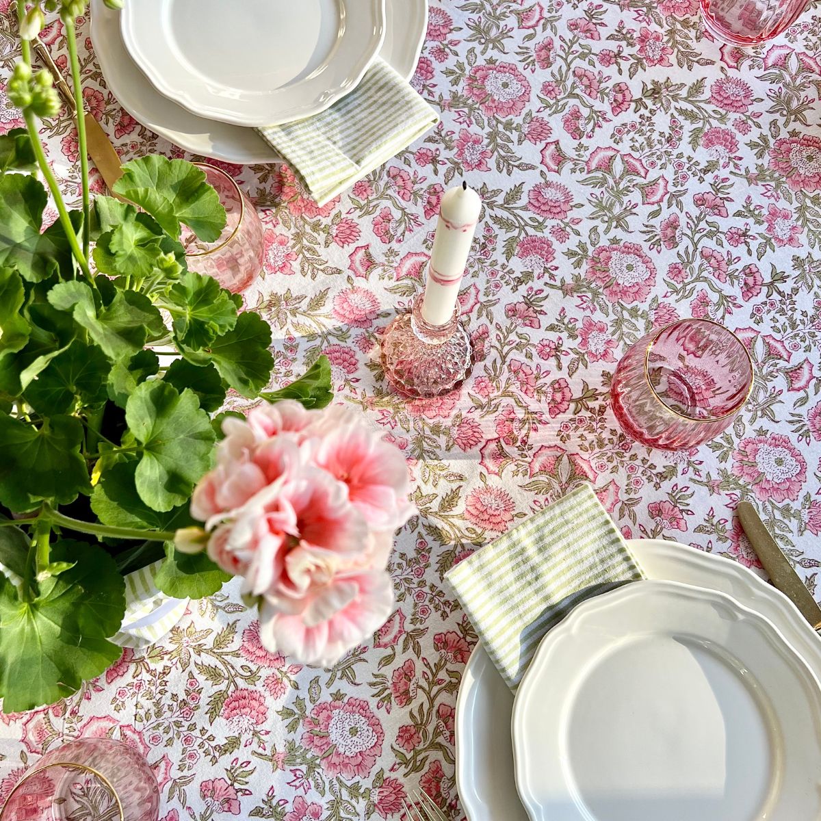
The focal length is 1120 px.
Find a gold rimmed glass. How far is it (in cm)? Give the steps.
Location: (682, 384)
Opposite edges: (620, 423), (744, 346)
Apparent size = √((744 − 620)² + (423 − 346)²) = 146 px
Physical size ≈ 10.7 cm
Distance from the camera = focal length × physical size ÷ apparent size = 1120 × 10.7 ÷ 146 = 82.1 cm
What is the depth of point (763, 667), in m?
0.719
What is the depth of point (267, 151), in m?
0.812
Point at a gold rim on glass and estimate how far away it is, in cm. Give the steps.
Location: (685, 415)
Opposite edges: (649, 341), (746, 401)
Apparent size = √((746 − 649)² + (401 − 341)²) = 114 px
Physical size ≈ 7.7 cm
Distance from the camera = focal length × physical size ÷ apparent size = 1120 × 7.7 ÷ 114 = 75.6 cm
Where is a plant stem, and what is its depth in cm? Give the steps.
Location: (81, 127)
Opposite edges: (70, 17), (87, 258)
Apparent size = √((87 − 70)² + (258 − 17)²) = 242 px
Physical size ≈ 11.4 cm
Distance from the camera = focal length × physical size ÷ apparent size = 1120 × 11.4 ÷ 242 = 52.8 cm
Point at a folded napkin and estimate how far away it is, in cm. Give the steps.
Location: (540, 576)
Opposite edges: (477, 632), (607, 516)
Apparent size = √((607 − 477)² + (632 − 516)²) = 174 px
Physical size ≈ 11.6 cm
Distance from the camera = focal length × physical size ÷ apparent size = 1120 × 11.6 ÷ 174 = 74.7 cm
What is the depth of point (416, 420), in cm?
80.8
